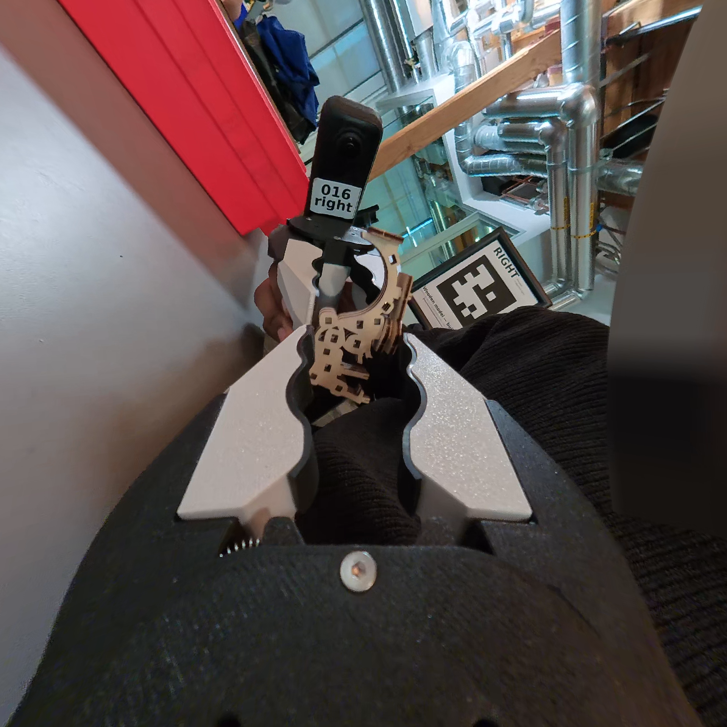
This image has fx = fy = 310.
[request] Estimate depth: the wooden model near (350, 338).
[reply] I'd estimate 6.0 in.
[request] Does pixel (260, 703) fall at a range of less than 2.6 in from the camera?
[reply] Yes
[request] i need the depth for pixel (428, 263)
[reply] Its depth is about 170.9 in.
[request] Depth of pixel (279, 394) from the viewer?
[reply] Around 3.7 in.
